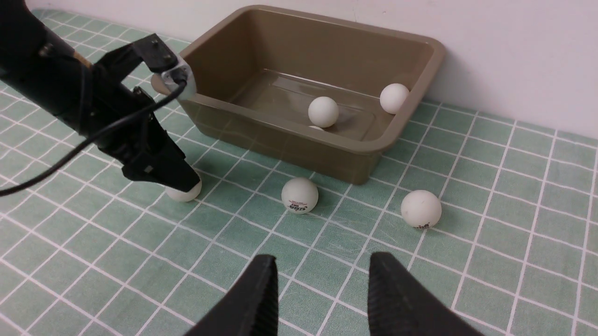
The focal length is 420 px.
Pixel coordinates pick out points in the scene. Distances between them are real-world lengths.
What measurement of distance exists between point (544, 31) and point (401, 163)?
0.212 metres

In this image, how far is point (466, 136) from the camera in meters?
0.543

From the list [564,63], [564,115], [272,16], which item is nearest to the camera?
[564,63]

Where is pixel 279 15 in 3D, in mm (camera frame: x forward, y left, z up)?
(600, 41, 227)

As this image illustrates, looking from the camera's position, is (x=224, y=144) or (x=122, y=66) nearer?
(x=122, y=66)

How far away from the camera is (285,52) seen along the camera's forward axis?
2.078ft

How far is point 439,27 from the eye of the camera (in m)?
0.524

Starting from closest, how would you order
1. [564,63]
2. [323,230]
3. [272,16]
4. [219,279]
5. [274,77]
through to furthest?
[219,279]
[323,230]
[564,63]
[272,16]
[274,77]

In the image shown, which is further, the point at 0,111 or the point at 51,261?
the point at 0,111

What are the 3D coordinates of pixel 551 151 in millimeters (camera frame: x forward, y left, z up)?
(517, -295, 30)

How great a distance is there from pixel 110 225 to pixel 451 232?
36.9 centimetres

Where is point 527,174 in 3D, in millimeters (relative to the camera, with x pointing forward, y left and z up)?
(493, -254, 2)

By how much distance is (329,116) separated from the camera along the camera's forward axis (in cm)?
54.1

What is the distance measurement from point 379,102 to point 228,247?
0.301 meters

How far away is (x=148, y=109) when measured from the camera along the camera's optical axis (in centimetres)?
39.4

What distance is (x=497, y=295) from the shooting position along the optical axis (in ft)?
1.284

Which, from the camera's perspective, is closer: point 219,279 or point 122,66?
point 122,66

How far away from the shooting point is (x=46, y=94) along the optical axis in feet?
1.074

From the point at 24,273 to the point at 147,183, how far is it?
0.503ft

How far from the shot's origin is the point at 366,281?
0.408m

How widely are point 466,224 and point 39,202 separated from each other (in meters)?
0.486

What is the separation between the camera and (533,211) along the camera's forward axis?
1.493 feet

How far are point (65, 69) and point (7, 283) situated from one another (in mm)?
243
